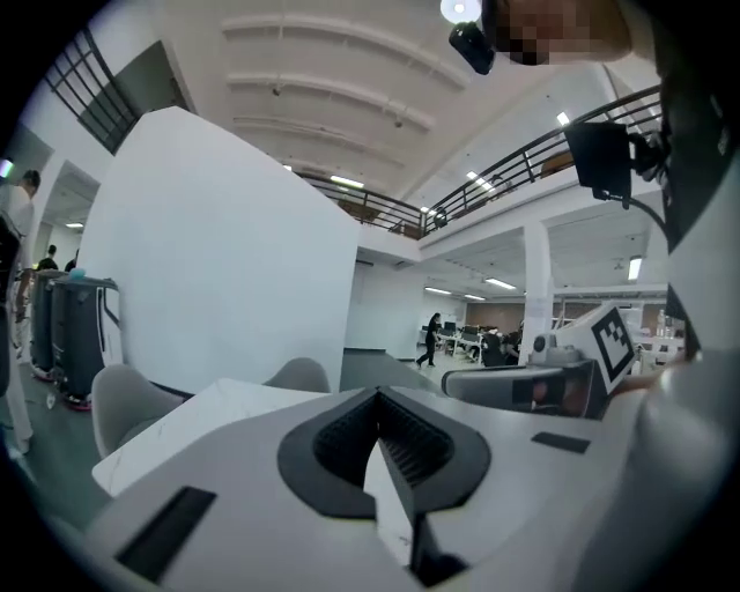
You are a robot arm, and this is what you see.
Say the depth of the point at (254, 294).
About 1356 mm.

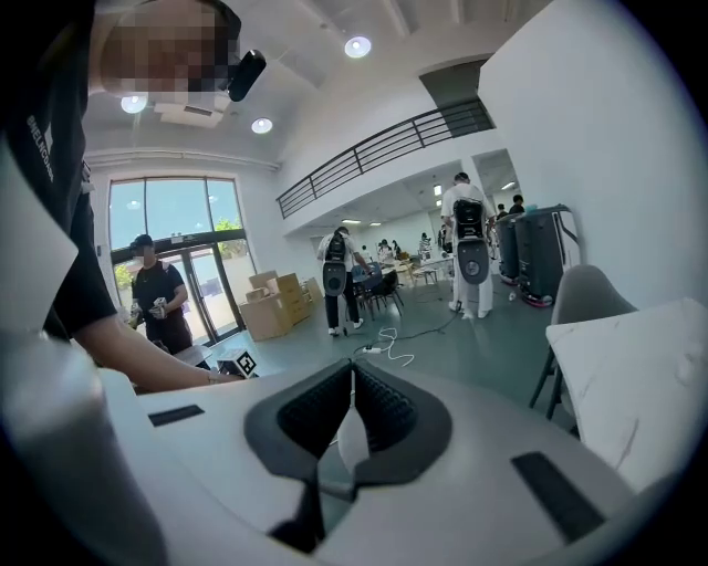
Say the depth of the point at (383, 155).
About 3152 mm.

